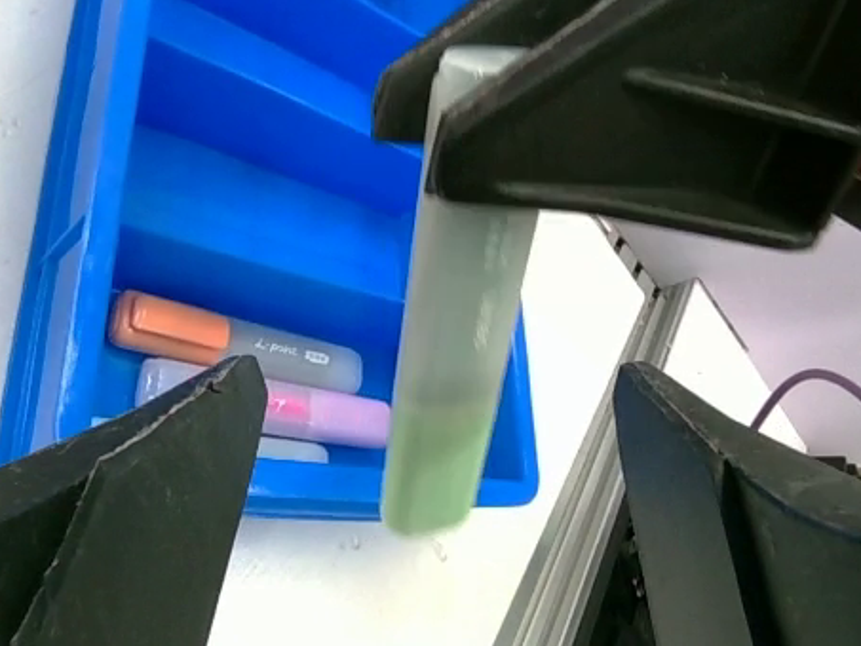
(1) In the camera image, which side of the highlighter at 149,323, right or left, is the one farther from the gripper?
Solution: left
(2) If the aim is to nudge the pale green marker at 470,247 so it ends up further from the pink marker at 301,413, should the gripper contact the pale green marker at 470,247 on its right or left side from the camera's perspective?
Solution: left
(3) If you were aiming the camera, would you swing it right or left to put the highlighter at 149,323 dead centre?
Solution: left
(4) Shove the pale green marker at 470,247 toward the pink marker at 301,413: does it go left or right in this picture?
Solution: left
